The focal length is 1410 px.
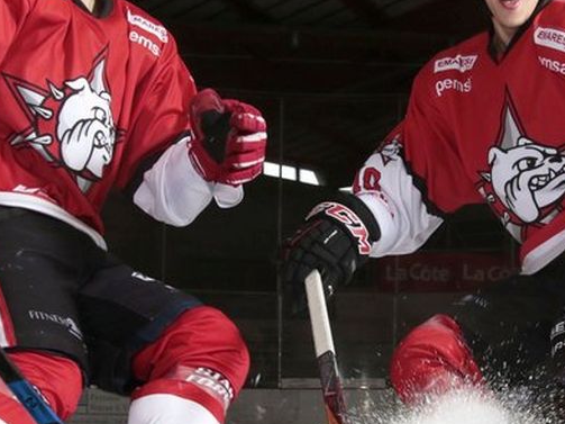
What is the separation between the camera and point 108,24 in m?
2.79

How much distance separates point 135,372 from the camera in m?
2.68

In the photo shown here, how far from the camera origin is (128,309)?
8.69ft

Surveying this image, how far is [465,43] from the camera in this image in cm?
291

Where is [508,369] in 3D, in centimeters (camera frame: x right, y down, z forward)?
(43, 30, 267)

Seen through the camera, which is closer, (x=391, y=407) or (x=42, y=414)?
(x=42, y=414)

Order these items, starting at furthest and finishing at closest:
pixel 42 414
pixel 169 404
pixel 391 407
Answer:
pixel 391 407, pixel 169 404, pixel 42 414

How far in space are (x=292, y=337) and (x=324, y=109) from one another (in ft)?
8.94

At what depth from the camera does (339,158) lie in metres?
12.9

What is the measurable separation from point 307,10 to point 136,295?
13413 millimetres

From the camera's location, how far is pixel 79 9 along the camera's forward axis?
2.74m

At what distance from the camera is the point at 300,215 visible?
1376 cm

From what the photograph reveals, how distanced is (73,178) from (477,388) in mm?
859

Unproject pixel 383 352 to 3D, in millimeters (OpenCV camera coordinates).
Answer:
(756, 1049, 10523)

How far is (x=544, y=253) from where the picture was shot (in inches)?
103

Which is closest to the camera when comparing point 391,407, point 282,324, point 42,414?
point 42,414

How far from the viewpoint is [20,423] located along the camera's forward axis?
231cm

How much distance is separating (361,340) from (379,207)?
7.88 metres

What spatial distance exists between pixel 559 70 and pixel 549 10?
0.48 ft

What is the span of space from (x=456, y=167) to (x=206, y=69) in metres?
11.8

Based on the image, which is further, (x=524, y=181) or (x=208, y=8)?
(x=208, y=8)

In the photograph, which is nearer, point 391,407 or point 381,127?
point 391,407

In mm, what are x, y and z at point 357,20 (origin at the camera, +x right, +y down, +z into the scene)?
(852, -2156, 15969)
